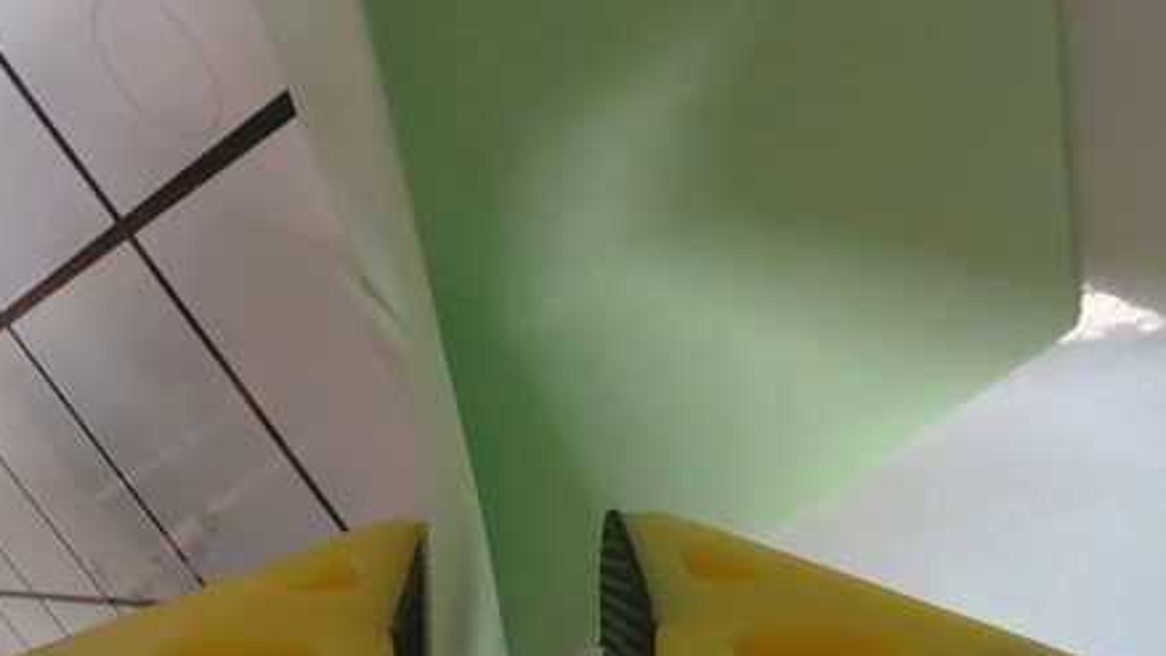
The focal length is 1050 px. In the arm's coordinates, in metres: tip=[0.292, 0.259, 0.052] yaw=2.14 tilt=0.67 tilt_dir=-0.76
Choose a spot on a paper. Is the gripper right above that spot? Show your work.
Paper: at (713, 14)
Where the gripper would land: (708, 350)
Error right in the image ≈ -0.004 m
Error up in the image ≈ 0.038 m
Image right, in the arm's axes = (cos(yaw), sin(yaw)) = (cos(2.14), sin(2.14)) = (-0.539, 0.842)
Image up, in the arm's axes = (-sin(yaw), cos(yaw)) = (-0.842, -0.539)
Move = error right · image right + error up · image up = -0.004 · (-0.539, 0.842) + 0.038 · (-0.842, -0.539) = (-0.030, -0.024) m
New position = tip + move = (0.292, 0.259) + (-0.030, -0.024) = (0.262, 0.235) m
Length of the move = √((-0.030)² + (-0.024)²) = 0.038 m
Lined up (within 0.02 m)? 0.038 ≥ 0.02, so no
